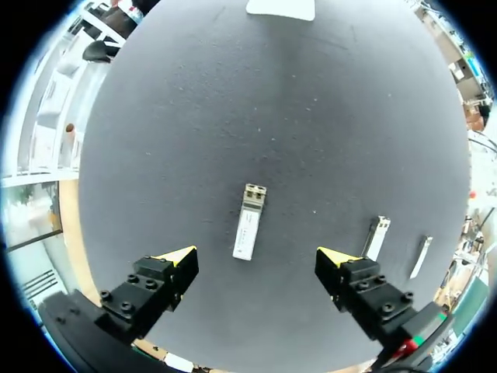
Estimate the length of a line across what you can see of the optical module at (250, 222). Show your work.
True size ≈ 1.4 cm
Edge pixels: (239, 220), (258, 224)
Apparent size = √((258 − 239)² + (224 − 220)²) = 19 px
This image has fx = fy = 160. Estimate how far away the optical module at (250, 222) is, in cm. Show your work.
Depth = focal length × true size / apparent size = 160 × 1.4 / 19 = 11.8 cm
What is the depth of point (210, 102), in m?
0.11
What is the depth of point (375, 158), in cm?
10.8
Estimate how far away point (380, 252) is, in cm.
11.2
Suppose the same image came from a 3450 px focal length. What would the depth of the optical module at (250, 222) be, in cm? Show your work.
Depth = focal length × true size / apparent size = 3450 × 1.4 / 19 = 254.2 cm
